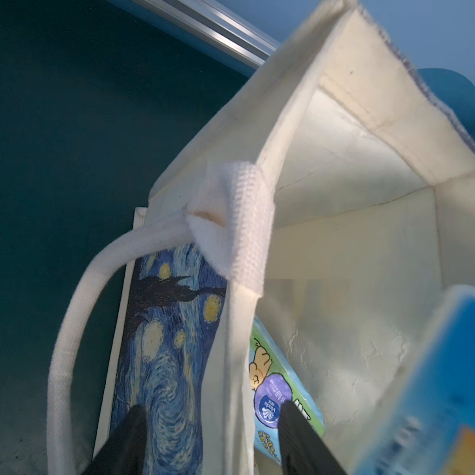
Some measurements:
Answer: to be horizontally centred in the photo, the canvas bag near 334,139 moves left.
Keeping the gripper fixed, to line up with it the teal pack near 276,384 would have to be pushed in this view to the left.
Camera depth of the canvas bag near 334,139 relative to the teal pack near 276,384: closer.
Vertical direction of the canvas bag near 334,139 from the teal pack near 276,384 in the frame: up
